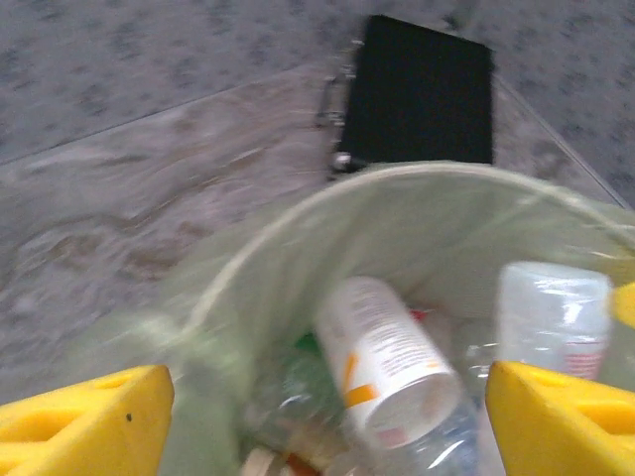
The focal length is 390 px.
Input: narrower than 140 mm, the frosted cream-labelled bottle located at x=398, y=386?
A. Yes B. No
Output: A.
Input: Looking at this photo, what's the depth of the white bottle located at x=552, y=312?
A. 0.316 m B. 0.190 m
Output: B.
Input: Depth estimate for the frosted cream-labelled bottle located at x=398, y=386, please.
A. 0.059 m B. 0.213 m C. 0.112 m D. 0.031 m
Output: B.
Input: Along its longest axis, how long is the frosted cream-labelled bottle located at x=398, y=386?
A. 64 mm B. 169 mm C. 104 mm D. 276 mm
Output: C.
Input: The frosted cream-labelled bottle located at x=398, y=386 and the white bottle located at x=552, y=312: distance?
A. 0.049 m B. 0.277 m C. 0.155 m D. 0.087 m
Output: D.
